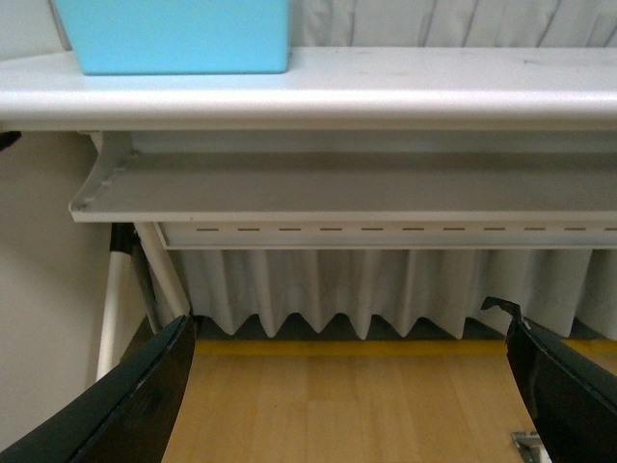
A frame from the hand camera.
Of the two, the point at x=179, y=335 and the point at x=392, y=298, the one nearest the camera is the point at x=179, y=335.
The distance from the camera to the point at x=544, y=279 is 91.2 cm.
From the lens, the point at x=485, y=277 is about 93.6 cm away.
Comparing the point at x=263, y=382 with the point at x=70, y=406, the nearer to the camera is the point at x=70, y=406.
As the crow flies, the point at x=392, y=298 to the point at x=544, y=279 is 36.7 cm.
